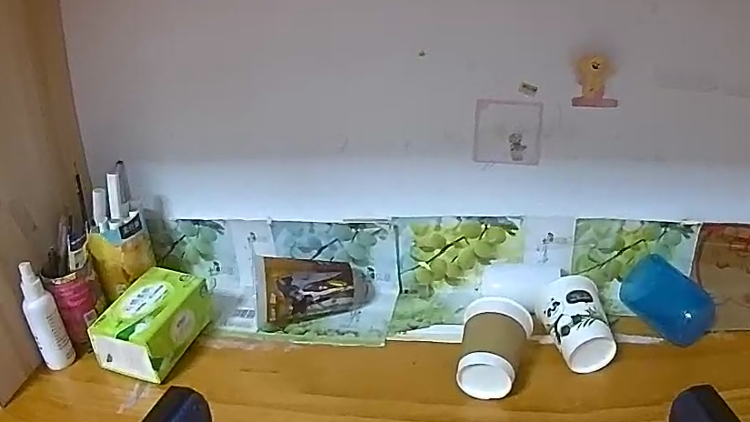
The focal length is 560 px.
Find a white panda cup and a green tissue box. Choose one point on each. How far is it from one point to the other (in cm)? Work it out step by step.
White panda cup: at (571, 312), depth ≈ 54.1 cm
Green tissue box: at (162, 312), depth ≈ 54.0 cm
Gap in the image plane ≈ 42.4 cm
Depth gap = 54.1 − 54.0 = 0.1 cm
Distance = √(gap in the image plane² + depth gap²) = √(42.4² + 0.1²) = 42.4 cm
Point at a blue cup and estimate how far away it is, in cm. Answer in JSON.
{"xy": [657, 291], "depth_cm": 58.6}
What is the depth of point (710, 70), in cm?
53.6
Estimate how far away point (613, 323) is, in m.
0.61
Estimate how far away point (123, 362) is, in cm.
52.4
